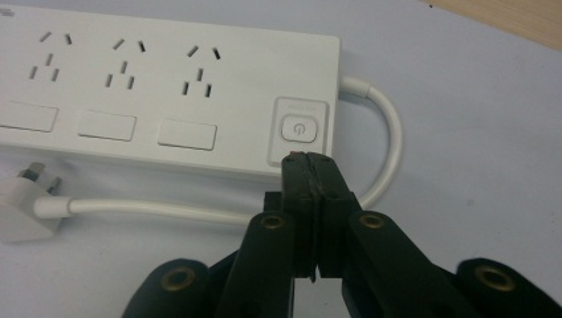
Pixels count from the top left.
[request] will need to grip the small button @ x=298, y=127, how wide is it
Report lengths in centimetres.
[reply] 1.8cm.
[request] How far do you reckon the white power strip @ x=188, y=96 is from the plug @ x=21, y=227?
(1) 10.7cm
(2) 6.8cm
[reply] (1)
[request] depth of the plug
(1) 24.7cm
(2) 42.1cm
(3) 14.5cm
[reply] (3)
